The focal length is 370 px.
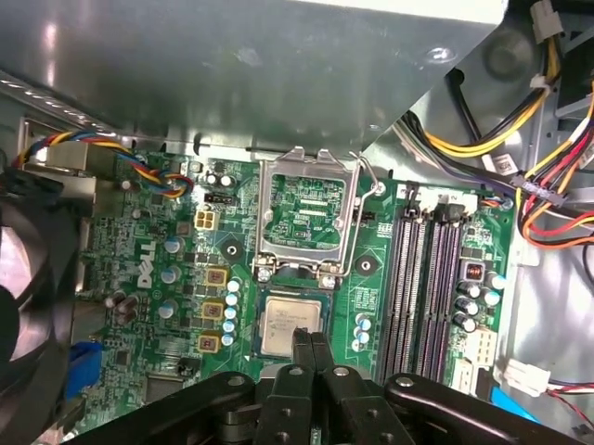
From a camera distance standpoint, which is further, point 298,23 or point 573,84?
point 573,84

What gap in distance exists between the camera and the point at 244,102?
0.124 metres

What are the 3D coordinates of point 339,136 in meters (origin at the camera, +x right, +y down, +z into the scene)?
(0.019, -0.040, 0.157)

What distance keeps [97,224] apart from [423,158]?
186 millimetres

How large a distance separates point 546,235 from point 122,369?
0.242 metres

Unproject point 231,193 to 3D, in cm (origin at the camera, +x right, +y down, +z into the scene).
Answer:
(-3.5, -2.0, 20.4)

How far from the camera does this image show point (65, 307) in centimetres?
15.3

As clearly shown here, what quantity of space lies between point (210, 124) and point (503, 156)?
0.559ft

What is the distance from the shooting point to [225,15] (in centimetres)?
7.0

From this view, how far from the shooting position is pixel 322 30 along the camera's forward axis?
72 mm

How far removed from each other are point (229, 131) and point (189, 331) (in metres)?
0.113

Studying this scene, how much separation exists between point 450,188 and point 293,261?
95 millimetres

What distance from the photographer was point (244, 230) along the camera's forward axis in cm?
20.6

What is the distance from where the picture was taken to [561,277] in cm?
22.3

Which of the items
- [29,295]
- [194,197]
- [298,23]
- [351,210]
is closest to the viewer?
[298,23]

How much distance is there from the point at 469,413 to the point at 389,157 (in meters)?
0.153

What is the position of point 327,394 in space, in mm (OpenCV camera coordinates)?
(9, 47, 104)

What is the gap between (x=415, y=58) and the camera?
0.079 m

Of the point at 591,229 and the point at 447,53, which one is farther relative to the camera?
the point at 591,229

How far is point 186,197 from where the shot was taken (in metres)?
0.204

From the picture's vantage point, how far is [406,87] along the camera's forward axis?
95mm

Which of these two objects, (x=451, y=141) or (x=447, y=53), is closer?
(x=447, y=53)

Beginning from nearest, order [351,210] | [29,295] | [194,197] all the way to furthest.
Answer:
[29,295]
[351,210]
[194,197]
